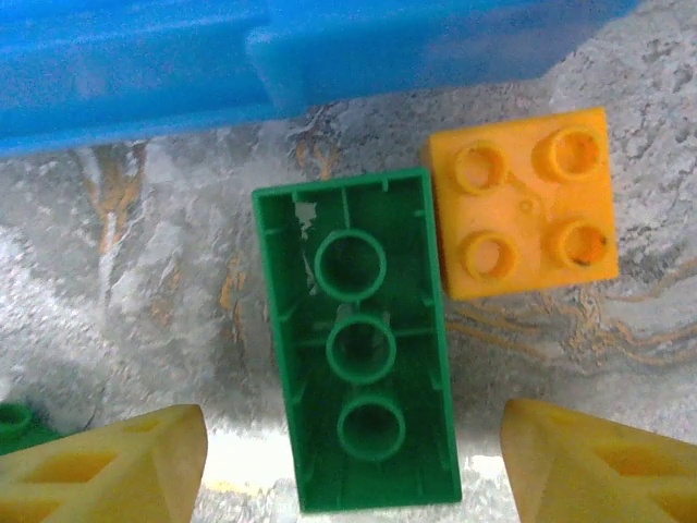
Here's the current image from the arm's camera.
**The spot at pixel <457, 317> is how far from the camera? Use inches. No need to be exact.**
~4 in

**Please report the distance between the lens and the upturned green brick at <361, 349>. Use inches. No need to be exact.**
~4 in

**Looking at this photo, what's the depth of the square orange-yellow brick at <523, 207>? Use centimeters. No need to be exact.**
~8 cm

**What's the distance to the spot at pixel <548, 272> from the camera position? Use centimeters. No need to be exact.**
~8 cm

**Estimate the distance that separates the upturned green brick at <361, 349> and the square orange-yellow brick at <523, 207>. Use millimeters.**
~44 mm

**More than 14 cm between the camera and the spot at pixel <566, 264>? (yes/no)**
No

